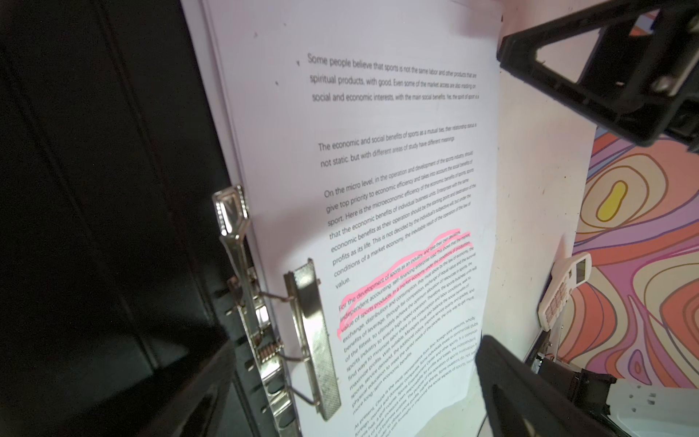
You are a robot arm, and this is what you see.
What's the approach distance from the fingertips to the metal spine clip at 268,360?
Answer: 7 millimeters.
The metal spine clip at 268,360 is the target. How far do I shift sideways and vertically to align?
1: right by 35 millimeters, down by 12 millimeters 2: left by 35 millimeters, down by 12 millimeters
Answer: 2
